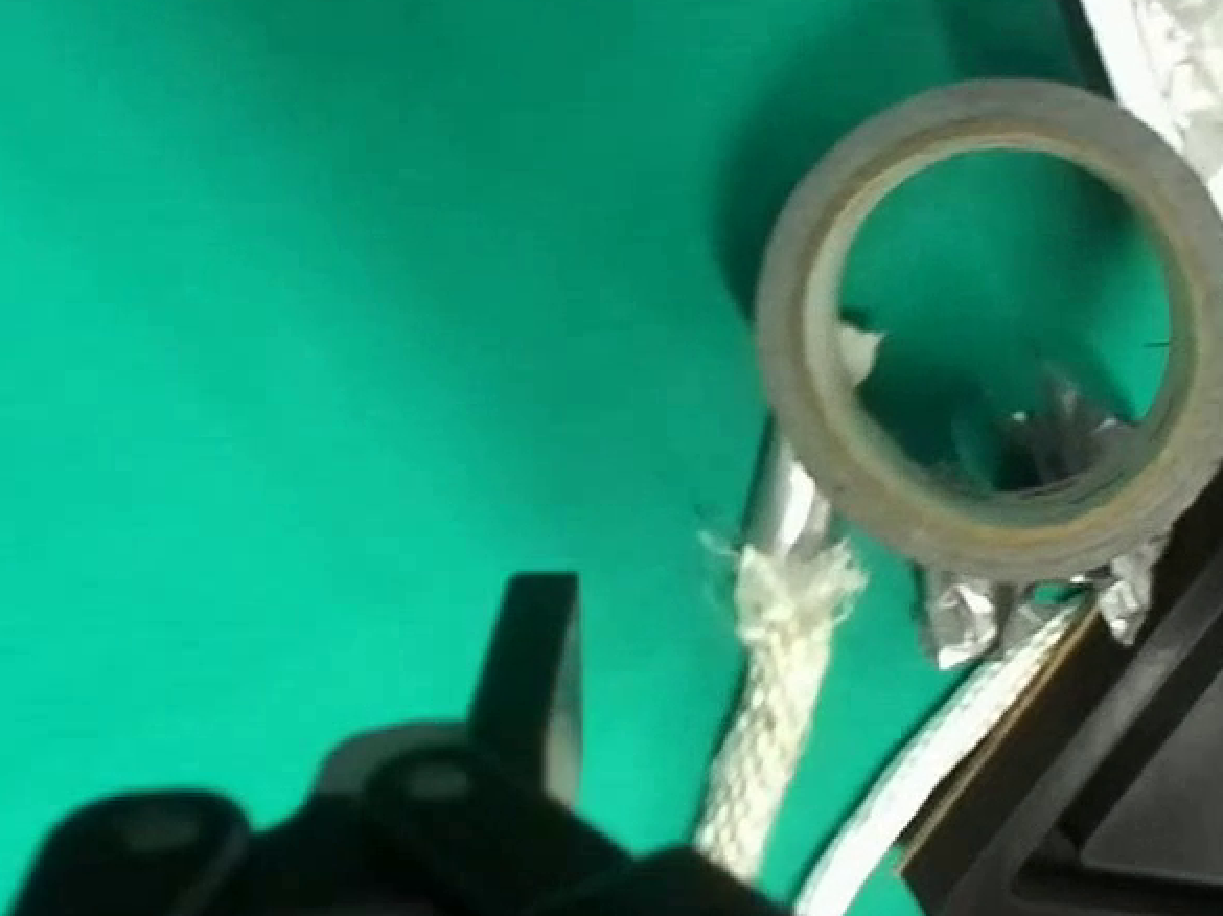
how wide would u say the grey masking tape at (x=1021, y=538) is
Looks like 10cm.
How far from the camera would you say the grey masking tape at (x=1021, y=538) is?
I'd estimate 32cm.
